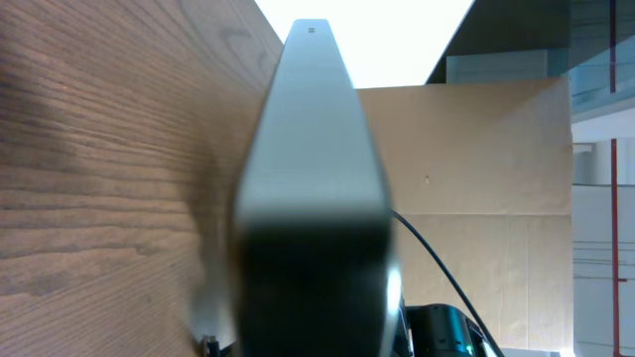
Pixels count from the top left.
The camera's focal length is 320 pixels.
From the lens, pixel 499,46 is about 279.4 cm away.
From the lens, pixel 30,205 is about 17.3 cm away.
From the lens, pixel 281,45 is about 70.6 cm away.
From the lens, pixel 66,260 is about 19.4 cm away.
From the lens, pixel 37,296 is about 17.7 cm away.
